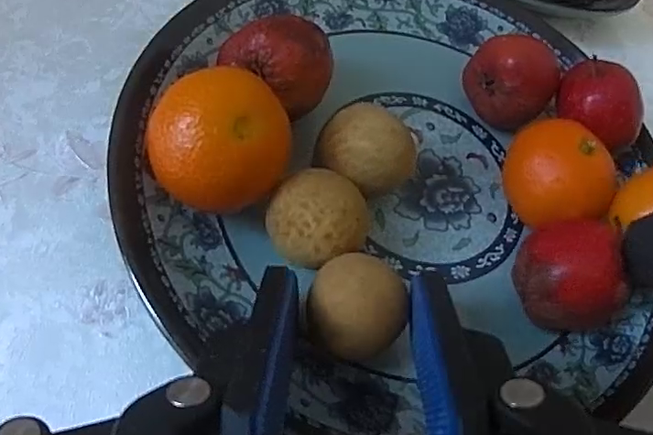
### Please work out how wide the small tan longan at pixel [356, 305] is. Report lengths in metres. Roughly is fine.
That'd be about 0.02 m.

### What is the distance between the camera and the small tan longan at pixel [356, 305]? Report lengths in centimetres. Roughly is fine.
11 cm.

